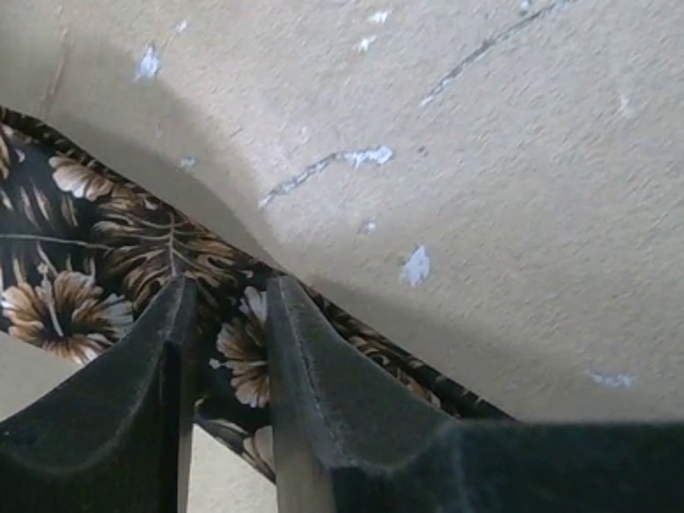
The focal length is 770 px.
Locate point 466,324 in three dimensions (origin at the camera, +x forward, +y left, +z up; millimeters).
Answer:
(141, -22, -12)

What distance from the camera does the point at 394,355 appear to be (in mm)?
146

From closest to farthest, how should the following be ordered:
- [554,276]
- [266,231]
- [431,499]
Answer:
[431,499] < [554,276] < [266,231]

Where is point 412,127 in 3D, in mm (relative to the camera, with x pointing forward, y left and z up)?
(137, -12, 23)

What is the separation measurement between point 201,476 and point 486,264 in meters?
0.085

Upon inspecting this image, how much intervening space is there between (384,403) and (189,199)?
88 millimetres

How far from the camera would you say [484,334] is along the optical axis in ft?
0.459

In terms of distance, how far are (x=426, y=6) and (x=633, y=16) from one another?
32 millimetres

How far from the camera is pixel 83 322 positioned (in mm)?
150

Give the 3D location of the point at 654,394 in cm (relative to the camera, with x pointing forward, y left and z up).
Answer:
(13.0, -4.9, -2.2)

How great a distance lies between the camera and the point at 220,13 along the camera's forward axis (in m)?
0.148

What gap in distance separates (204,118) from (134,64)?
22mm

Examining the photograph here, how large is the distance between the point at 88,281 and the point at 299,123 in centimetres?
5.3

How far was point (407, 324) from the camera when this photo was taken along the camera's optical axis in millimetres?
146

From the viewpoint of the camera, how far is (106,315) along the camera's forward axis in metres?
0.149

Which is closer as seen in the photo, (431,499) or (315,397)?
(431,499)

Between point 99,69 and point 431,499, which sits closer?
point 431,499

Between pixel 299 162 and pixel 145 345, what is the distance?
5.8 centimetres

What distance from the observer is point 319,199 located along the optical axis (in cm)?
14.8

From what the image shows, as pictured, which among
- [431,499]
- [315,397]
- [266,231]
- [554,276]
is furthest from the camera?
[266,231]

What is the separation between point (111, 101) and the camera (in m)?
0.164

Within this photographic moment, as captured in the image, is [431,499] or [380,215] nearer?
[431,499]

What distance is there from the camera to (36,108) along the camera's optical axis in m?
0.175
